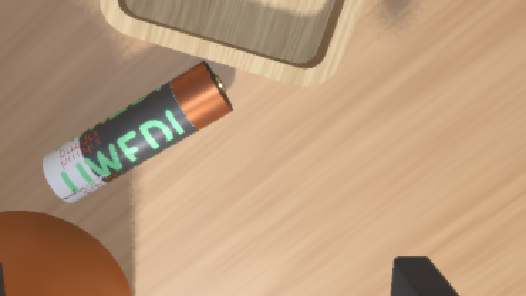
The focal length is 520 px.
Q: Give me the in-plane correction for aiming the gripper at the battery located at x=137, y=133.
1) right: 0.8 in, down: 1.2 in
2) left: 0.8 in, down: 1.2 in
3) left: 0.8 in, up: 1.2 in
4) right: 0.8 in, up: 1.2 in
A: 3
Q: How far are the gripper fingertips from the mug located at x=43, y=283?
1) 3.7 in
2) 2.3 in
A: 2
Q: How far is the battery located at x=137, y=133 in front of your fingers, counting only the direction they point?
1) 1.8 in
2) 0.9 in
A: 1
